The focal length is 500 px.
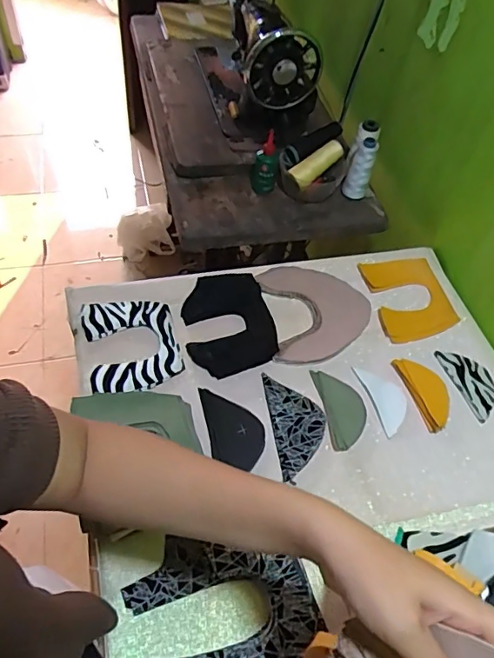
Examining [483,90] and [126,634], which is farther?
[483,90]

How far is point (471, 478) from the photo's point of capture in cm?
64.2

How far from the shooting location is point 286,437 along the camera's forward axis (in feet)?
2.13

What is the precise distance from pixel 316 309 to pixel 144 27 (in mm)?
975

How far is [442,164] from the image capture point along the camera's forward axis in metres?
0.83

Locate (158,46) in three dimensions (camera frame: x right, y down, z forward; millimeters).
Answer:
(-213, -680, 1195)

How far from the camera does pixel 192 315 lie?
751mm

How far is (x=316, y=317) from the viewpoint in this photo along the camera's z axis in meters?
0.76

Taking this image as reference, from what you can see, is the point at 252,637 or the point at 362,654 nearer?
the point at 362,654

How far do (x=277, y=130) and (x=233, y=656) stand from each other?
33.99 inches

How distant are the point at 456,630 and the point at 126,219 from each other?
1571mm

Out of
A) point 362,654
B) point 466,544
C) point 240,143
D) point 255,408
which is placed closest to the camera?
point 362,654

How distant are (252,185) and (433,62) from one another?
1.150 feet

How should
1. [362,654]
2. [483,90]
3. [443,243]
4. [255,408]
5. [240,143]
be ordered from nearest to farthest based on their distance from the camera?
1. [362,654]
2. [255,408]
3. [483,90]
4. [443,243]
5. [240,143]

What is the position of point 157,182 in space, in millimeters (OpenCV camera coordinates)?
(-353, -578, 1971)

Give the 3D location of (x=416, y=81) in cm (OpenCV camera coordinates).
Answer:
(28.8, -42.4, 86.6)

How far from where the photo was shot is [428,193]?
0.86 metres

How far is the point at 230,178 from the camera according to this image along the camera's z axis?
946 millimetres

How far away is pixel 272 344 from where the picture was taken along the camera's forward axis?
726mm

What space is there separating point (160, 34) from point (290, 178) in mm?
657

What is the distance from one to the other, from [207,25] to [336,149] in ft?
2.02

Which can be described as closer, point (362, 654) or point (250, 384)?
point (362, 654)

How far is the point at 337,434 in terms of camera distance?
0.66 metres
